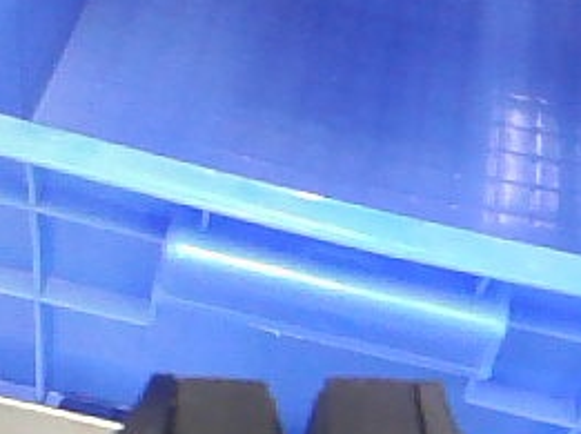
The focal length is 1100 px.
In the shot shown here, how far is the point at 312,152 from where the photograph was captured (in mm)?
528

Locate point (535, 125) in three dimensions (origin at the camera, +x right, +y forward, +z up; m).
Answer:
(0.125, 0.566, 0.047)

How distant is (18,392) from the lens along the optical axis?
0.421 meters

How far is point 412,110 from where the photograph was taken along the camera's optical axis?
56.1 cm

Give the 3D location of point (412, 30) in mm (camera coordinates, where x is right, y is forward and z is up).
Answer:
(67, 602, 103)

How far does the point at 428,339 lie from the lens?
1.053 ft

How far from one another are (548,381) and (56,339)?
0.168 metres

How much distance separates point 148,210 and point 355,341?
7.3 cm

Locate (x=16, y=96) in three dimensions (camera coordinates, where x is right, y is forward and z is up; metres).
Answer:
(-0.119, 0.471, 0.052)

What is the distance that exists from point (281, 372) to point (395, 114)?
225mm

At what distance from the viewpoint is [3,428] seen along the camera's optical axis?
42.3 centimetres

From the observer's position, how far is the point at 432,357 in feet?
1.069

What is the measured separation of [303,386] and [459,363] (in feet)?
0.207

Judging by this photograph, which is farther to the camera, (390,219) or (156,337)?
(156,337)

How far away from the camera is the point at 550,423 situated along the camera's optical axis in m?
0.369

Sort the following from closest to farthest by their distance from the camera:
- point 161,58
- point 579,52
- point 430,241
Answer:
point 430,241
point 161,58
point 579,52

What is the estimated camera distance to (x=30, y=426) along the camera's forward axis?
418 millimetres

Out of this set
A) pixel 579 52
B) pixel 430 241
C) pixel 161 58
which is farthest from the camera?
pixel 579 52

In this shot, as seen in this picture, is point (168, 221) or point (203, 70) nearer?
point (168, 221)

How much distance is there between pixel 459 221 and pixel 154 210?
0.228m

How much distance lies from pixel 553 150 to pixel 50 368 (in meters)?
0.284

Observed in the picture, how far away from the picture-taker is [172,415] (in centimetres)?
11.1

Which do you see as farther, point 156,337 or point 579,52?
point 579,52
